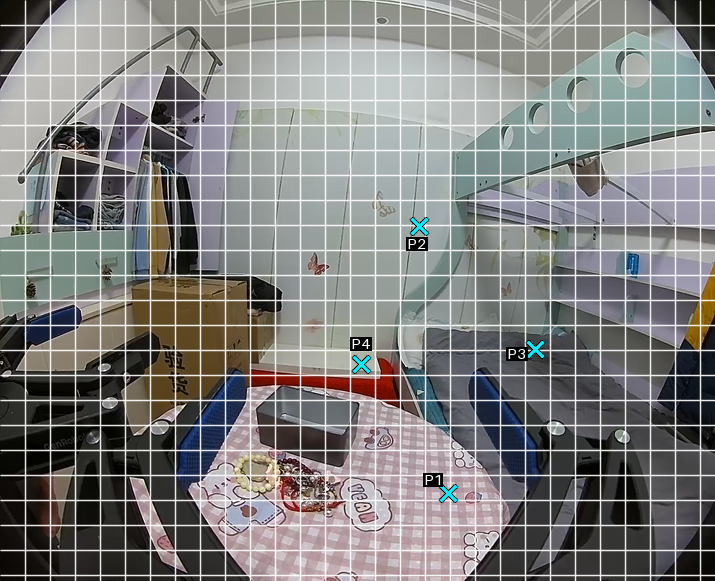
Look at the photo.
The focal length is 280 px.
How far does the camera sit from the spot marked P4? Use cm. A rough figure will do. ~145 centimeters
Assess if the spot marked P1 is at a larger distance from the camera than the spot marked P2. No
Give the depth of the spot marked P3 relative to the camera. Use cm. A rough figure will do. ~126 centimeters
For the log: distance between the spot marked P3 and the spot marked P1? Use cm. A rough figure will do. ~128 centimeters
